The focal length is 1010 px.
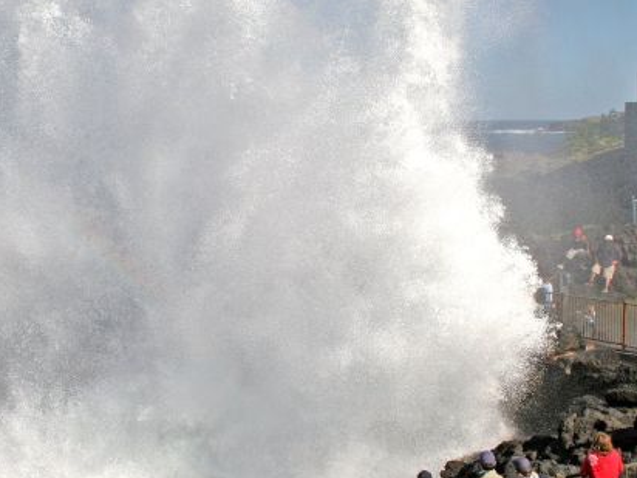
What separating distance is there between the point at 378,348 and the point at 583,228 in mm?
11484

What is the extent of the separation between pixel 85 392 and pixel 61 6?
339 inches

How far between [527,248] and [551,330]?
5.13m

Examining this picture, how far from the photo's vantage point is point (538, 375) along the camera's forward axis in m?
17.5

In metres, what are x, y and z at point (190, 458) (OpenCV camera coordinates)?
(-1.94, 3.34, 15.54)

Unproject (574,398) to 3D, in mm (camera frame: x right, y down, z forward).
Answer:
(4301, 2672, 17022)

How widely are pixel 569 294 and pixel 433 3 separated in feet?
20.6

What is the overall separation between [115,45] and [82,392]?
7.24m

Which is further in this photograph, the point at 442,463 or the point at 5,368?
the point at 5,368

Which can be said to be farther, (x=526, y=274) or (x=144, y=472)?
(x=526, y=274)

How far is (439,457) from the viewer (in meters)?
15.3

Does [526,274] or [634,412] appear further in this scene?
[526,274]

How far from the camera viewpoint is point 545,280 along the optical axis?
20.5 m

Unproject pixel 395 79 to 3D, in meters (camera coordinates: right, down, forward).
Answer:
(1.40, -2.91, 18.36)

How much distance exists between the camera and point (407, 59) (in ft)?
60.5

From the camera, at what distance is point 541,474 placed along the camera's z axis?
11.8 m

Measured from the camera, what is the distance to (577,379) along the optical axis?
17261 mm

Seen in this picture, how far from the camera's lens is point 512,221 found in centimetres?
2862

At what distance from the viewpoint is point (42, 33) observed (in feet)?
69.2

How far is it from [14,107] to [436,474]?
40.1ft

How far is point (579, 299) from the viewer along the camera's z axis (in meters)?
18.8
